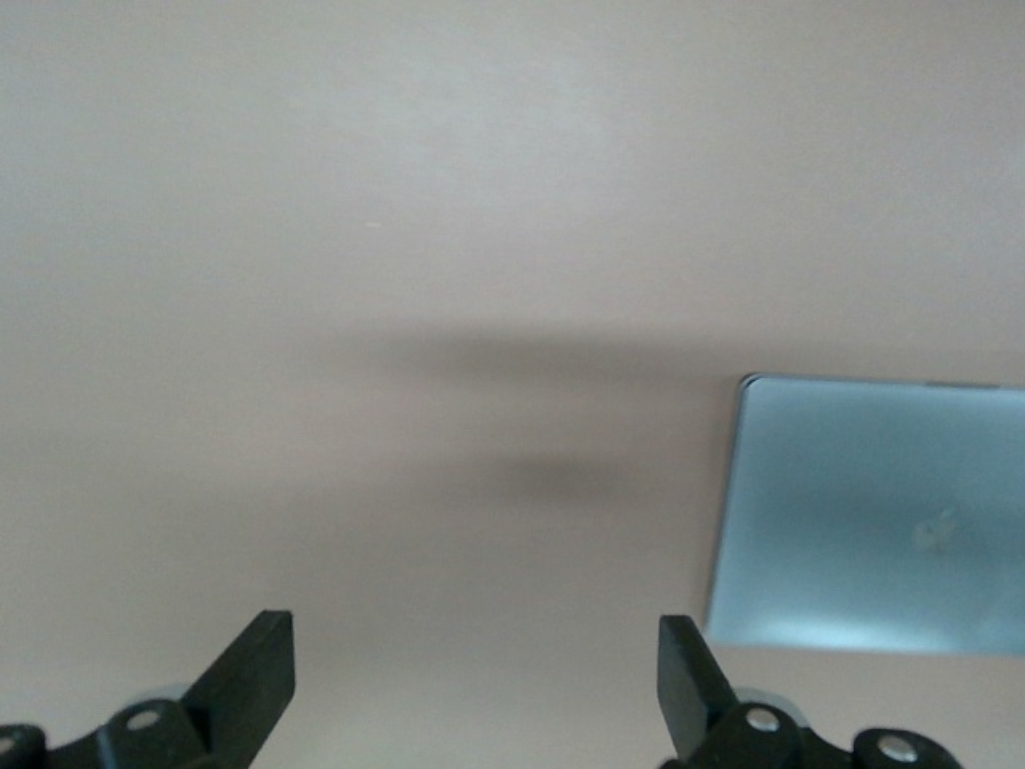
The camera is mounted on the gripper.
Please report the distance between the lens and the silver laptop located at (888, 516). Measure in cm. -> Approximately 44.1 centimeters.
